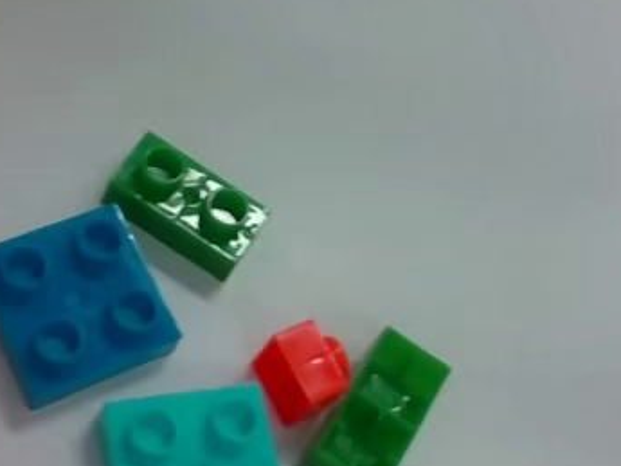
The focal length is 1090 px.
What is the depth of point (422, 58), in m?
0.26
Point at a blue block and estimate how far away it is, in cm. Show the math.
Pixel: (76, 308)
Endpoints: (43, 227), (105, 376)
Span in the image = √((105 - 43)² + (376 - 227)²) = 161 px
Actual span ≈ 3.2 cm
Distance from the camera = focal length · actual span / span in the image = 1090 · 3.2 / 161 = 21.7 cm
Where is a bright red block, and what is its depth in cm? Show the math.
Pixel: (303, 366)
Endpoints: (283, 331), (324, 407)
Span in the image = √((324 - 283)² + (407 - 331)²) = 86 px
Actual span ≈ 1.6 cm
Distance from the camera = focal length · actual span / span in the image = 1090 · 1.6 / 86 = 20.3 cm
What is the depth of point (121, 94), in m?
0.24
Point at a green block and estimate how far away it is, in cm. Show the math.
Pixel: (168, 195)
Endpoints: (123, 164), (247, 247)
Span in the image = √((247 - 123)² + (247 - 164)²) = 149 px
Actual span ≈ 3.0 cm
Distance from the camera = focal length · actual span / span in the image = 1090 · 3.0 / 149 = 21.9 cm
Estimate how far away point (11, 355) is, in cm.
20.2
